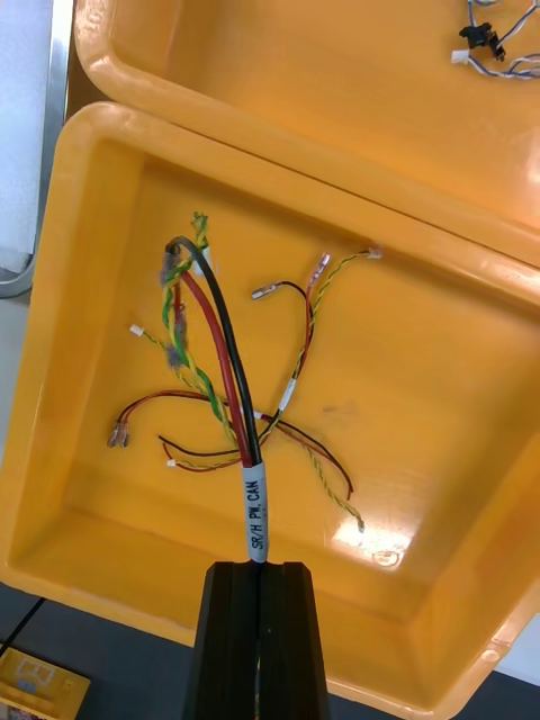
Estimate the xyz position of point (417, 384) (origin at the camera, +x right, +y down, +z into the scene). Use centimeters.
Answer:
(10.4, 1.6, 29.3)

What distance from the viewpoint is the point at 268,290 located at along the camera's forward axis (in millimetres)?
275

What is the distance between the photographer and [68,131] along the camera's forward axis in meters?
0.196

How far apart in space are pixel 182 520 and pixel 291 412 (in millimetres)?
126

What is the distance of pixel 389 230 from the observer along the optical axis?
201 mm

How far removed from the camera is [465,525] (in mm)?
327

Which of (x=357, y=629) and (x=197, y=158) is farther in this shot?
(x=357, y=629)

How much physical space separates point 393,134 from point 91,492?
320 millimetres

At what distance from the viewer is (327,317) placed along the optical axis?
282 millimetres

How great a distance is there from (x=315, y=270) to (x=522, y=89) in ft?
0.471

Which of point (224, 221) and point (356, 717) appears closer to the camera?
point (224, 221)

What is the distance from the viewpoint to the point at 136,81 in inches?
7.45

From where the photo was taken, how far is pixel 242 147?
195 mm

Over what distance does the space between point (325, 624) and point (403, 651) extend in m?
0.062

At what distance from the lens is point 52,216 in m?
0.210

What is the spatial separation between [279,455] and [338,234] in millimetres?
155

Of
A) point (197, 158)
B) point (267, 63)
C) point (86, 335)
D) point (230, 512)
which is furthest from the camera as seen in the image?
point (230, 512)

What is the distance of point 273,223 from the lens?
266 mm

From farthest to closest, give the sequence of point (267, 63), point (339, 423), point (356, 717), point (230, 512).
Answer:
point (356, 717), point (230, 512), point (339, 423), point (267, 63)

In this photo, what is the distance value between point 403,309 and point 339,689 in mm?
263

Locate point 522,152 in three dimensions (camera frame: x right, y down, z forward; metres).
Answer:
(0.145, -0.115, 0.243)

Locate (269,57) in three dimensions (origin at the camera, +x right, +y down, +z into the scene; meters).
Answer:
(0.005, -0.163, 0.237)
